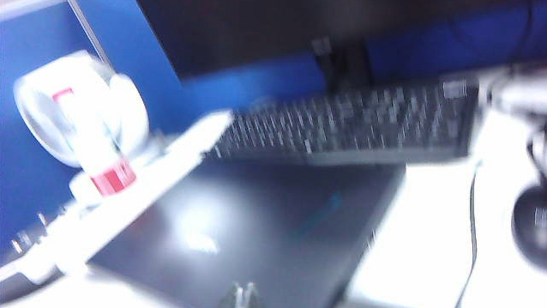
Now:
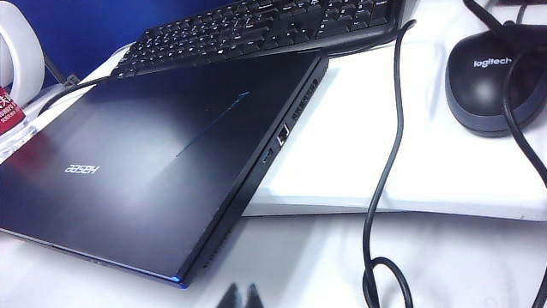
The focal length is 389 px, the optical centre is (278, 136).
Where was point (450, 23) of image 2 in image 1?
[514, 154]
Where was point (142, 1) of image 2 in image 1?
[233, 83]
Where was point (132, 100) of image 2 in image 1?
[233, 183]
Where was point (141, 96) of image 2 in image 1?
[241, 180]
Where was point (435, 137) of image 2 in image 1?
[500, 266]
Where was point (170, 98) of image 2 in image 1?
[268, 188]
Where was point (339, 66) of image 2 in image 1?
[414, 178]
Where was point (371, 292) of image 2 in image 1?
out of view
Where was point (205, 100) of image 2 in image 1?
[300, 197]
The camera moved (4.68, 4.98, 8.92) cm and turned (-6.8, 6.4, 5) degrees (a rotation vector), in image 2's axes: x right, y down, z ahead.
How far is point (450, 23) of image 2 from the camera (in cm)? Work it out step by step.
Same point in image 1: (514, 154)
Lens distortion: small
Corrected for the turn = (514, 154) rotated by (6.8, -6.4, -5) degrees = (458, 90)
Parallax in y = 90 − 23 = 67 px
Pixels from centre = 90 − 136 = -46 px
Depth = (focal length × move down − pixels from centre × move ahead) ÷ parallax = (389 × 4.98 − (-46) × 8.92) ÷ 67 = (1937.22 − (-410.32)) ÷ 67 = 2347.54 ÷ 67 = 35.0 cm
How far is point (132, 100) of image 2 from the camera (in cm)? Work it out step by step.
Same point in image 1: (233, 183)
Lens distortion: small
Corrected for the turn = (233, 183) rotated by (6.8, -6.4, -5) degrees = (191, 143)
Parallax in x = 191 − 132 = 59 px
Pixels from centre = 191 − 278 = -87 px
Depth = (focal length × move right − pixels from centre × move ahead) ÷ parallax = (389 × 4.68 − (-87) × 8.92) ÷ 59 = (1820.52 − (-776.04)) ÷ 59 = 2596.56 ÷ 59 = 44.0 cm
